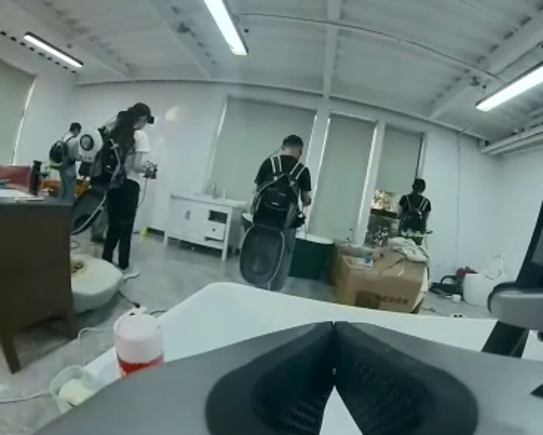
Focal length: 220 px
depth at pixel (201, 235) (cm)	484
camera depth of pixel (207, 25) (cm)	371
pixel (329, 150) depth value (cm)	540
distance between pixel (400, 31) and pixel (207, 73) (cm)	441
